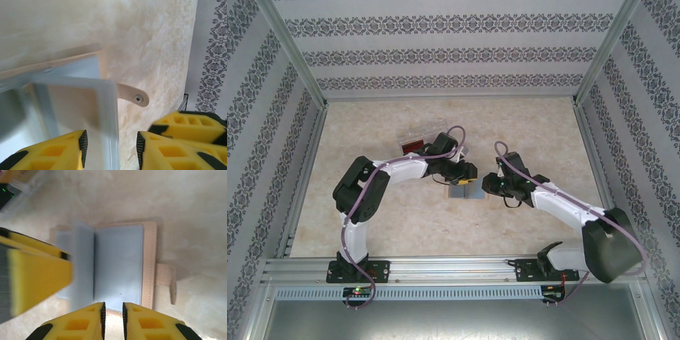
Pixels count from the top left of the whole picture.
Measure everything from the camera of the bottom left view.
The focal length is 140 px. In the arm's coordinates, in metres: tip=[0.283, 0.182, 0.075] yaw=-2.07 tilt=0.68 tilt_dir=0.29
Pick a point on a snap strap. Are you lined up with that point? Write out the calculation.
Snap strap: pixel (166, 280)
Going straight down, the gripper lands at: (143, 289)
Gap right in the picture ~ 0.023 m
Gap up in the picture ~ 0.012 m
Picture right, in the arm's axes = (cos(yaw), sin(yaw)) = (cos(-2.07), sin(-2.07)) = (-0.479, -0.878)
Picture up, in the arm's axes = (-sin(yaw), cos(yaw)) = (0.878, -0.479)
Move = gap right * picture right + gap up * picture up = 0.023 * (-0.479, -0.878) + 0.012 * (0.878, -0.479) = (0.000, -0.026) m
New position = tip + move = (0.283, 0.182) + (0.000, -0.026) = (0.283, 0.156) m
Distance to move = sqrt(0.000**2 + (-0.026)**2) = 0.026 m
Lined up (within 0.02 m)? 0.026 >= 0.02, so no
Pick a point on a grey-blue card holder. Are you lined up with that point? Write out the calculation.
Grey-blue card holder: pixel (118, 264)
Going straight down, the gripper lands at: (143, 289)
Gap right in the picture ~ -0.027 m
Gap up in the picture ~ 0.027 m
Picture right, in the arm's axes = (cos(yaw), sin(yaw)) = (cos(-2.07), sin(-2.07)) = (-0.479, -0.878)
Picture up, in the arm's axes = (-sin(yaw), cos(yaw)) = (0.878, -0.479)
Move = gap right * picture right + gap up * picture up = -0.027 * (-0.479, -0.878) + 0.027 * (0.878, -0.479) = (0.037, 0.011) m
New position = tip + move = (0.283, 0.182) + (0.037, 0.011) = (0.320, 0.193) m
Distance to move = sqrt(0.037**2 + 0.011**2) = 0.039 m
Lined up (within 0.02 m)? 0.039 >= 0.02, so no
